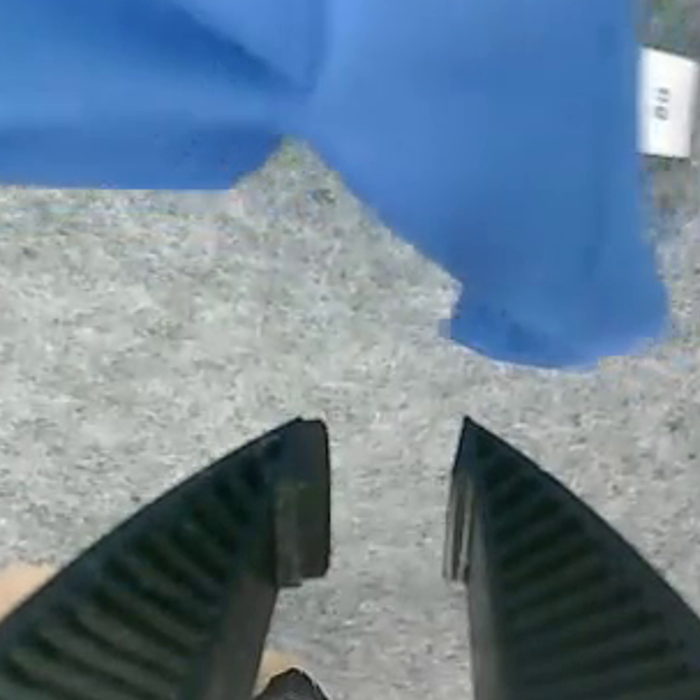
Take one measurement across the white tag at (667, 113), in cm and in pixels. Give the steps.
Real size ≈ 1.7 cm
Edge pixels: (665, 155), (670, 54)
Apparent size = √((670 - 665)² + (155 - 54)²) = 101 px
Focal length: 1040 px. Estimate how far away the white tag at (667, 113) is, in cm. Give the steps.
Distance from the camera = focal length × real size / apparent size = 1040 × 1.7 / 101 = 17.5 cm
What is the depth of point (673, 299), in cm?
19.5
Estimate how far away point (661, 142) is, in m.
0.178
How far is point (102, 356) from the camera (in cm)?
21.2
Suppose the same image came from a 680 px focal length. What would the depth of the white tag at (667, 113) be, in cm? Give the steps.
Distance from the camera = focal length × real size / apparent size = 680 × 1.7 / 101 = 11.4 cm
